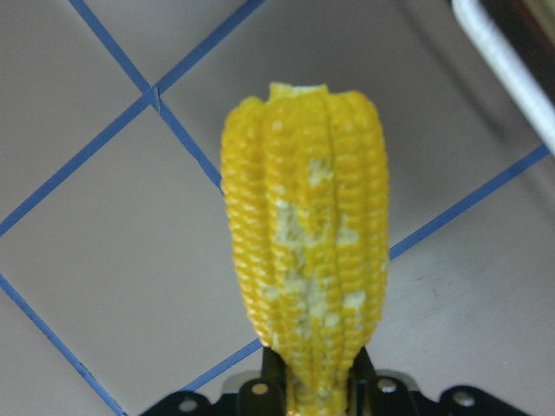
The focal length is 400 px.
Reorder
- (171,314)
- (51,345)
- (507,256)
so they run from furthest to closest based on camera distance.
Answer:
(51,345), (171,314), (507,256)

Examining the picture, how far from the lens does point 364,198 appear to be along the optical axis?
126 mm

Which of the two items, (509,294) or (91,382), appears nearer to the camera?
(509,294)

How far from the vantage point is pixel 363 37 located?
320 mm

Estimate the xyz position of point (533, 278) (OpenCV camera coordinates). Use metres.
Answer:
(0.221, 0.060, 0.350)

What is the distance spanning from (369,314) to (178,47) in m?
0.288

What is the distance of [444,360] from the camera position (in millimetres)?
375

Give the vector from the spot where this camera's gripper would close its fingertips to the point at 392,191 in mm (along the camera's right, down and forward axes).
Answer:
(84, -73, 184)

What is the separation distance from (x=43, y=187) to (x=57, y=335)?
15.9 cm

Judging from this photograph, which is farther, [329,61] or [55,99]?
[55,99]

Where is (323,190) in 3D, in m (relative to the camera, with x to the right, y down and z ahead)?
(0.013, -0.006, 0.123)

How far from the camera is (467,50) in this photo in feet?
1.024

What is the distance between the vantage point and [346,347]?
0.133 metres

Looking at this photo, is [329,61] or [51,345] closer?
[329,61]

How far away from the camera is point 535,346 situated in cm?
36.3

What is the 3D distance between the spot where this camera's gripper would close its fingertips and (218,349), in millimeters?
264

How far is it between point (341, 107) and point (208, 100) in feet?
0.782

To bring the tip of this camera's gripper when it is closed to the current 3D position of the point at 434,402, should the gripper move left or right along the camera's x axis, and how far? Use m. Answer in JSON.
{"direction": "right", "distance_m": 0.027}

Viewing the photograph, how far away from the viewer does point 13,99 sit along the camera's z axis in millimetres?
360

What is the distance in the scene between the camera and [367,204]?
12.7 cm

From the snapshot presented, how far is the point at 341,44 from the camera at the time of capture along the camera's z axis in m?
0.322

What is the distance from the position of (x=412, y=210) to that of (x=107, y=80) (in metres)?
0.287

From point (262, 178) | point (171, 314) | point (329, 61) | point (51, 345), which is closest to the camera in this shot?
point (262, 178)

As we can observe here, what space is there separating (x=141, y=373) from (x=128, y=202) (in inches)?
7.18

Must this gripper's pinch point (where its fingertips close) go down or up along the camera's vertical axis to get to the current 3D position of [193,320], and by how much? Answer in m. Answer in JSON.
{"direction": "down", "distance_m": 0.052}

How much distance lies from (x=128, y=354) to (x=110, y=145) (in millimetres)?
215

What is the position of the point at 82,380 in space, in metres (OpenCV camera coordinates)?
(-0.211, 0.183, 0.430)
